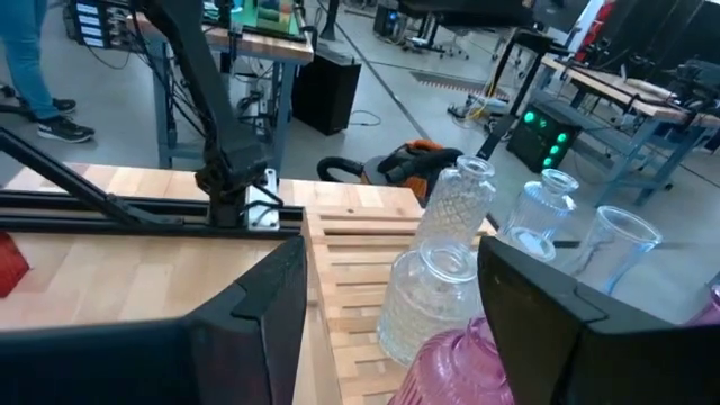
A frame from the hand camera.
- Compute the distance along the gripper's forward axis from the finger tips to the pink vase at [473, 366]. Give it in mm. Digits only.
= 53
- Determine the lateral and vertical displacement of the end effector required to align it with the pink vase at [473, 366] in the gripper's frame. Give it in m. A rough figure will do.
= 0.05 to the right and 0.09 down
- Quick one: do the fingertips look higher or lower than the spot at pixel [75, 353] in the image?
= higher
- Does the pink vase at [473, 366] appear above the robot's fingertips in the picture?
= no
